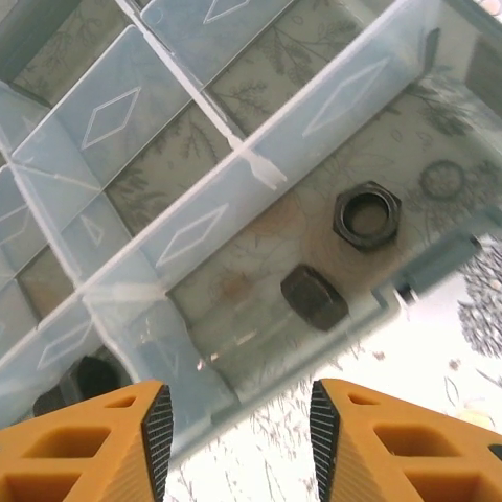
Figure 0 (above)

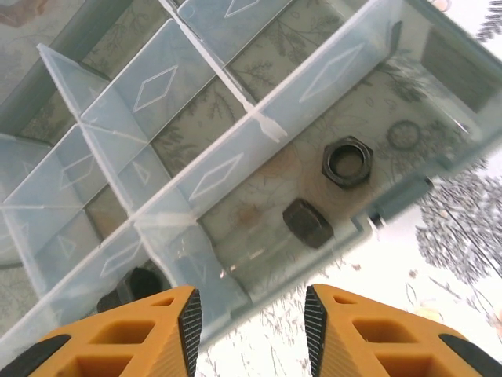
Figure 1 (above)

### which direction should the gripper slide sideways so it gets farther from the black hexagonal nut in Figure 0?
left

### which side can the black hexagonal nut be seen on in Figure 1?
right

